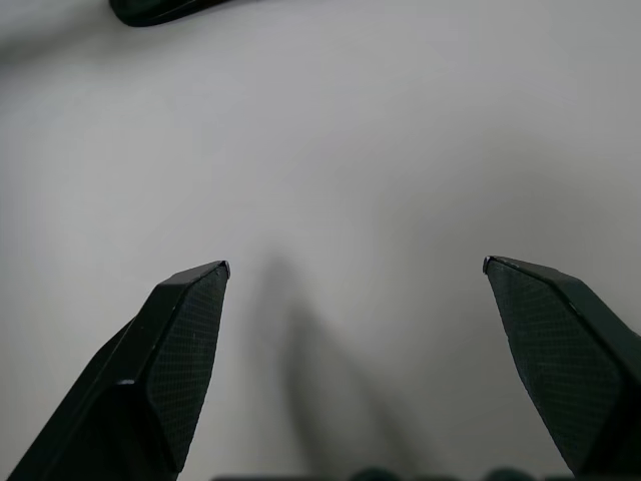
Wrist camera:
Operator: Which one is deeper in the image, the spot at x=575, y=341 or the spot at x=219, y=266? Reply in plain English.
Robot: The spot at x=219, y=266, it's more distant.
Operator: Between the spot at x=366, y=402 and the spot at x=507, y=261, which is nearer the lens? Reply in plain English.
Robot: The spot at x=507, y=261, by the look of it.
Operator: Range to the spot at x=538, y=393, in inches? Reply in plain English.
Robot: Estimated at 3.1 inches.
